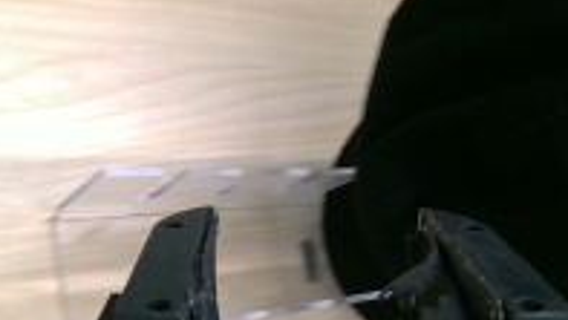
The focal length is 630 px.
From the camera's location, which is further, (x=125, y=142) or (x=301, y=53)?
(x=301, y=53)

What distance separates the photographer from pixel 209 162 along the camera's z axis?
1.168ft

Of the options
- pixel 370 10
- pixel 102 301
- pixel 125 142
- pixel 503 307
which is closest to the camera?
pixel 503 307

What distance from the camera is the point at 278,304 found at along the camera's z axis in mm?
352

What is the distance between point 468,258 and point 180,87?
0.948 feet

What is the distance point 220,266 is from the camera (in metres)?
0.338

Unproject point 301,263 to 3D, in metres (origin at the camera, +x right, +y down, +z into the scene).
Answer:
(0.010, 0.063, 0.371)

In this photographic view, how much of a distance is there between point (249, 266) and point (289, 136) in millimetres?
93

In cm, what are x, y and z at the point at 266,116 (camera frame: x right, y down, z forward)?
(-1.1, -2.6, 39.3)

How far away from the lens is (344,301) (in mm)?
369

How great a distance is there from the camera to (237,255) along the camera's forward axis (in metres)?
0.346

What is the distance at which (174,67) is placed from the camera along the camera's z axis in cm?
36.4

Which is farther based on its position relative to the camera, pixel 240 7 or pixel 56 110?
pixel 240 7

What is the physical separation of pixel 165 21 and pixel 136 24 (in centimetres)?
2.0

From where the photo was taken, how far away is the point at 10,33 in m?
0.311

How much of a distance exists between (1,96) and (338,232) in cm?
19.4

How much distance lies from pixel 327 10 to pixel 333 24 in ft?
0.036

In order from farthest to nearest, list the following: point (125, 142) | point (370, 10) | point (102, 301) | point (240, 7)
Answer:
point (370, 10), point (240, 7), point (125, 142), point (102, 301)

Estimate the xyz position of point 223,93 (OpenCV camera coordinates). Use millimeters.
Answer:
(-37, -39, 379)

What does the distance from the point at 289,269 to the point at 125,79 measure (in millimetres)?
142

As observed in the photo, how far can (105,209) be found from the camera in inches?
12.16

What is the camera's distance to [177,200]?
1.101 feet

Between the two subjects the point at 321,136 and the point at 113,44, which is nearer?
the point at 113,44
